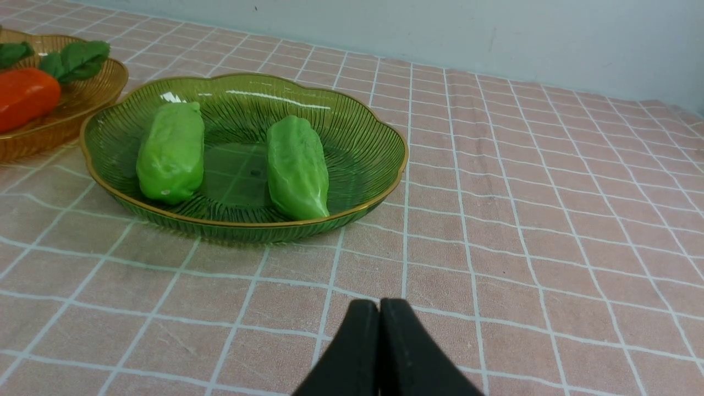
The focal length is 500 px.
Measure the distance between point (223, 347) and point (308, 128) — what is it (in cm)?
19.7

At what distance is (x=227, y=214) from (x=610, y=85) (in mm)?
622

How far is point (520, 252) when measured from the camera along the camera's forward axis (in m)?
0.392

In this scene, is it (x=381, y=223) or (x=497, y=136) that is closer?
(x=381, y=223)

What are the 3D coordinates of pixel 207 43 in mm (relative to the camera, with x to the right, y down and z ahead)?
(-211, -223, 682)

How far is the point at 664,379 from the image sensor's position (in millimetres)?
307

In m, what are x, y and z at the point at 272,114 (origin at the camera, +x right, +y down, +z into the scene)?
(-0.089, -0.092, 0.491)

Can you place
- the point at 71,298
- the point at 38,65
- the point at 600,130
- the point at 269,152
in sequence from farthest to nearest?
the point at 600,130 > the point at 38,65 > the point at 269,152 > the point at 71,298

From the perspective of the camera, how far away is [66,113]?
0.449m

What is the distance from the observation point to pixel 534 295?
13.88 inches

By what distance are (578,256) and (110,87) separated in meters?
0.441

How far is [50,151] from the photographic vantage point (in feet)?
1.329

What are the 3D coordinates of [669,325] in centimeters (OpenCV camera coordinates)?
(21.3, 8.2, 34.8)

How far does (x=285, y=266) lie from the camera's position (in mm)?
335

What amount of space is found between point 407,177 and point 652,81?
49.3cm

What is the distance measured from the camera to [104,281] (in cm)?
30.4

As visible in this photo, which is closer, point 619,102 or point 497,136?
point 497,136

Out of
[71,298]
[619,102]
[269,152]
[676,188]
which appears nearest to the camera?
[71,298]

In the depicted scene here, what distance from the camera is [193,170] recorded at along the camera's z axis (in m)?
0.360

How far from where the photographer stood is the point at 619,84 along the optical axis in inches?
29.05

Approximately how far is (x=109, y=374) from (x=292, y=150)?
191 millimetres

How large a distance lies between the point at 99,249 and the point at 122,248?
14 millimetres
